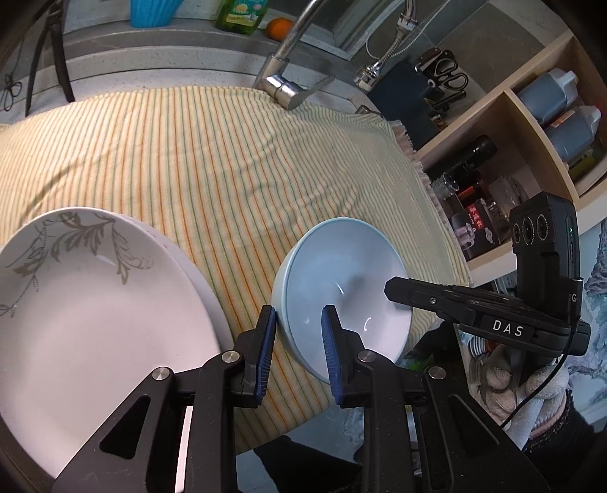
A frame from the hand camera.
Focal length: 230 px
Question: Locate a striped cloth and estimate the distance from the camera (mm).
Answer: column 213, row 159, 218 millimetres

Question: The bowl at pixel column 347, row 288 is how far from the camera, in mm?
Answer: 174 millimetres.

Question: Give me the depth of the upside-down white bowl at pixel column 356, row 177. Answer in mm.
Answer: Upside-down white bowl not visible.

Question: How far is the spot at column 292, row 145 from me, looking through this camera, in mm?
Answer: 290 millimetres.

Question: Which has the lower depth value, the chrome faucet at pixel column 288, row 87 or the spot at column 136, row 340?
Answer: The spot at column 136, row 340.

